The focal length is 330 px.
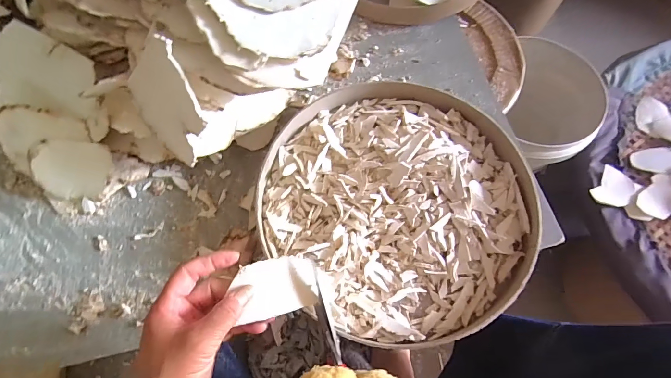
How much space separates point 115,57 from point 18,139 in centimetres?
14.6

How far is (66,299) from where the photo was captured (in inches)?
14.46

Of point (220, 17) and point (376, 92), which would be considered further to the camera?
point (376, 92)

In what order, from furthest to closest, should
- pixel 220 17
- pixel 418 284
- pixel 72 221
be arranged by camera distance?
pixel 72 221
pixel 418 284
pixel 220 17

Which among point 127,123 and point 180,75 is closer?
point 180,75

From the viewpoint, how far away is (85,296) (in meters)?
0.368

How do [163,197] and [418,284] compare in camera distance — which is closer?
[418,284]

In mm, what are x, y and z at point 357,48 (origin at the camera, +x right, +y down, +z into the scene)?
(33, -209, 500)

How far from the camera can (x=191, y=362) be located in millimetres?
236

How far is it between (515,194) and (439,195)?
0.090m

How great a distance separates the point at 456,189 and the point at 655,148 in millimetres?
628

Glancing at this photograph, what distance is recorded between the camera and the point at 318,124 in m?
0.428

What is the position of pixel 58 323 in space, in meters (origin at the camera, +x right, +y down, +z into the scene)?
(-0.296, 0.144, 0.357)

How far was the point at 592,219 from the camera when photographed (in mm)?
685

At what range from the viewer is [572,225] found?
741 millimetres

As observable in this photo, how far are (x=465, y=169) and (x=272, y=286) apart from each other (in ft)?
0.824

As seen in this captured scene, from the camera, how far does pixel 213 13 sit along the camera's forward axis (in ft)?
0.941

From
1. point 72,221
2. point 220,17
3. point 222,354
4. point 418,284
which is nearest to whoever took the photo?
point 220,17

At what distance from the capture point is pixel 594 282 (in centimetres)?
69.6

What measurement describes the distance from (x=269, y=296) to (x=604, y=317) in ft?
2.430

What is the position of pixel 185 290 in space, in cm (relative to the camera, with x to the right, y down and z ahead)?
(-12.6, 8.5, 28.0)

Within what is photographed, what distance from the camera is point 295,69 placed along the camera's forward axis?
311 mm

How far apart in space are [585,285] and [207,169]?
31.38 inches
